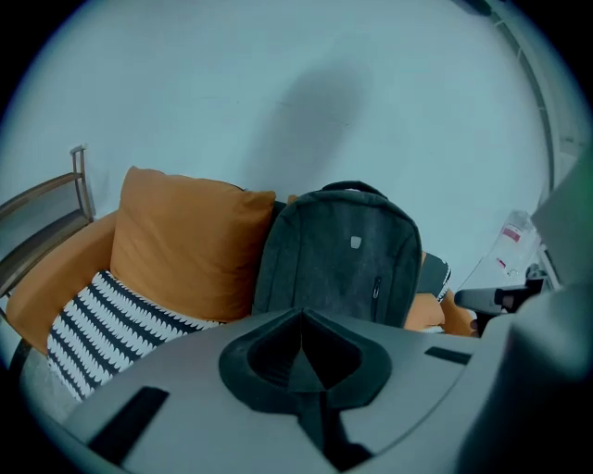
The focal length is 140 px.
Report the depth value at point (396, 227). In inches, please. 9.4 inches.
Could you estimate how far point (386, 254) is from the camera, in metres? 0.250 metres.
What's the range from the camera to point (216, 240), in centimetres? 28.6 centimetres.
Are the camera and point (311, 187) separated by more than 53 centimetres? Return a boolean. False
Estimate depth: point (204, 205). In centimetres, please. 28.2 centimetres.
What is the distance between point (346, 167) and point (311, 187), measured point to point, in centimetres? 12.4 centimetres.
